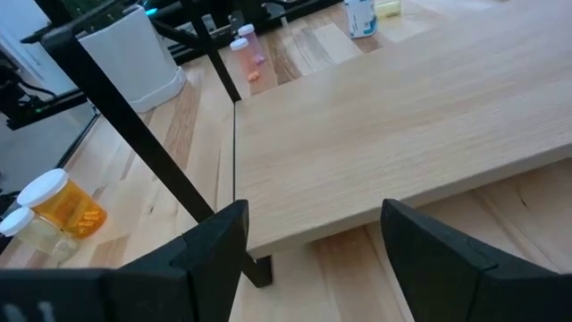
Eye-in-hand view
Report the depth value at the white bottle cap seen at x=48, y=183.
280 millimeters.
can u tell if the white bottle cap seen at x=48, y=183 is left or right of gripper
Left.
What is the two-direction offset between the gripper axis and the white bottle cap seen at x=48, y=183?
Left by 246 millimeters, down by 63 millimeters.
